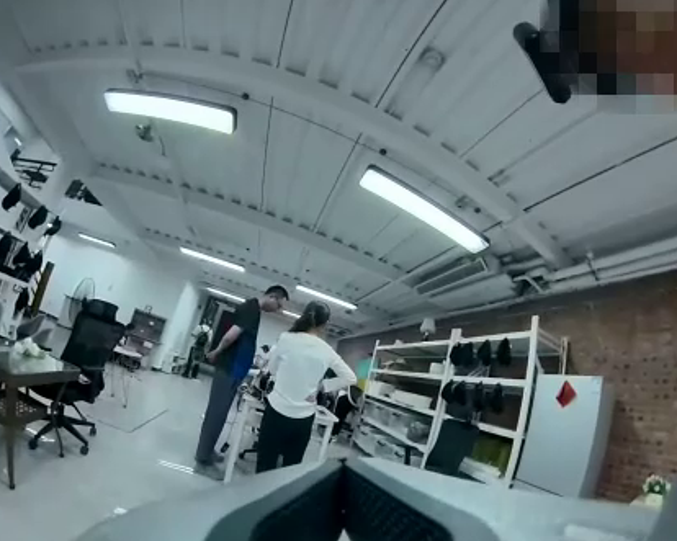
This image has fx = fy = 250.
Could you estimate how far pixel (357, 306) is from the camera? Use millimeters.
4169 mm.
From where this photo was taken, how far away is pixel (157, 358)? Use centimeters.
386.1 cm.
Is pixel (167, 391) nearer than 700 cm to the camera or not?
Yes.
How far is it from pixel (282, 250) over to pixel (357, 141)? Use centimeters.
230.4 cm.
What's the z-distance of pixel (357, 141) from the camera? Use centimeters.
190.5 cm.
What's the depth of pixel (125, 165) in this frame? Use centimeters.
260.7 cm.
